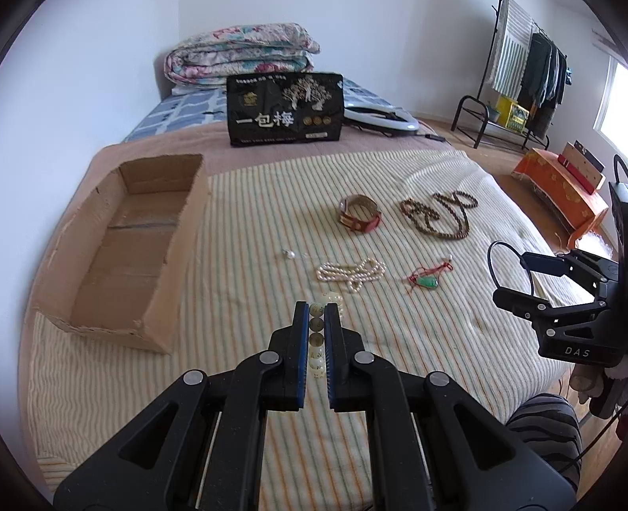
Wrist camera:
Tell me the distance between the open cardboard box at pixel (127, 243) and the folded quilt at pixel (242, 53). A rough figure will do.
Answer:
roughly 107 centimeters
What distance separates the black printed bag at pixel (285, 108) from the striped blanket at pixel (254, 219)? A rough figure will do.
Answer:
roughly 27 centimeters
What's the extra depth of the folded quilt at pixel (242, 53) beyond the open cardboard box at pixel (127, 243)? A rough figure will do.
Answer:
roughly 55 centimeters
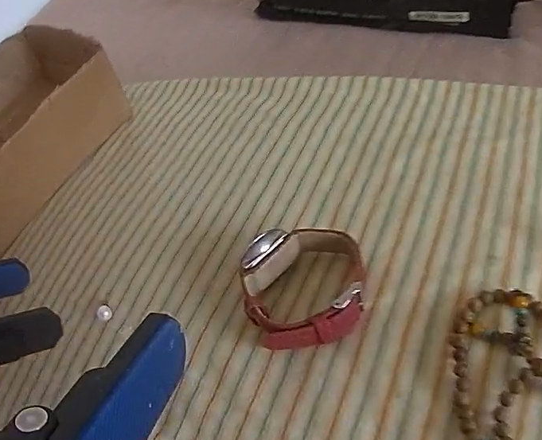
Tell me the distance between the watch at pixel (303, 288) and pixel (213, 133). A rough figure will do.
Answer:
roughly 14 centimeters
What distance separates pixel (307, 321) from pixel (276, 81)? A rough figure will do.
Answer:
roughly 20 centimeters
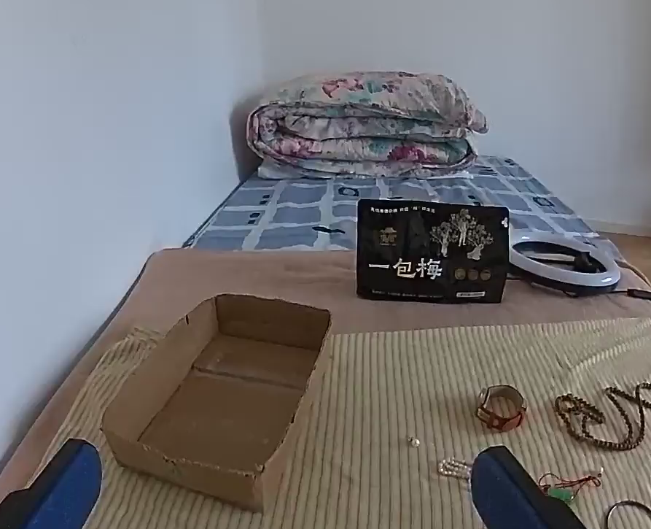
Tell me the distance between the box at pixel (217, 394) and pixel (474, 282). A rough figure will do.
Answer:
roughly 42 centimeters
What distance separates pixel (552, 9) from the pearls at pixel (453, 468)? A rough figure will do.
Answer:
roughly 191 centimeters
